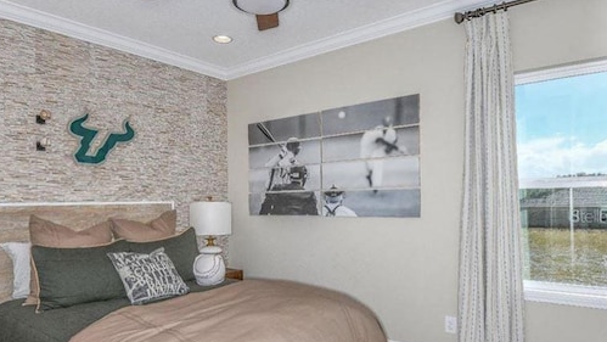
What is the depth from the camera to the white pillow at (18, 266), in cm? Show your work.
Opposite edges: (15, 241), (17, 298)
Real size across the view: about 39.3 cm
Size in pixels = sqrt((17 - 15)^2 + (298 - 241)^2) = 57 px
Focal length: about 420 px
Distance = focal length * real size / size in pixels = 420 * 39.3 / 57 = 289.6 cm
